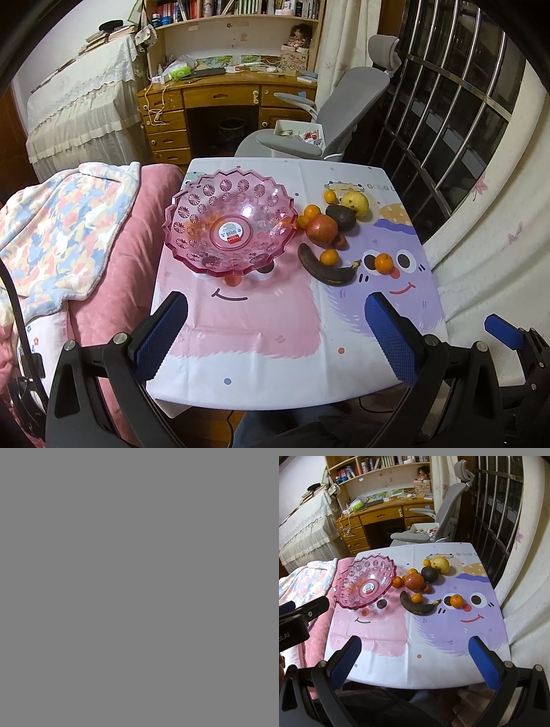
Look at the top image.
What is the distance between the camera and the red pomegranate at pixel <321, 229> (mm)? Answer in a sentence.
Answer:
The distance between the lens and the red pomegranate at pixel <321, 229> is 421 mm.
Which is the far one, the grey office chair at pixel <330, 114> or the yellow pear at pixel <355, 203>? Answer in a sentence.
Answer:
From the camera's viewpoint, the farther of the grey office chair at pixel <330, 114> and the yellow pear at pixel <355, 203> is the grey office chair.
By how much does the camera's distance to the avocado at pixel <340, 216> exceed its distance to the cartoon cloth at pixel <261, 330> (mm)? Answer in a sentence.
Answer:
With the cartoon cloth at pixel <261, 330> set to zero depth, the avocado at pixel <340, 216> sits at 106 mm.
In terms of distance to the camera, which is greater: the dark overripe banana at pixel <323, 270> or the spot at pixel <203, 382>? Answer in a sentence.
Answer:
Ranking the dark overripe banana at pixel <323, 270> and the spot at pixel <203, 382> by depth, the farther comes out as the dark overripe banana at pixel <323, 270>.
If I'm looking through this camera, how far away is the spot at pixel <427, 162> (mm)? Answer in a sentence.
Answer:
In camera coordinates, the spot at pixel <427, 162> has a depth of 584 mm.
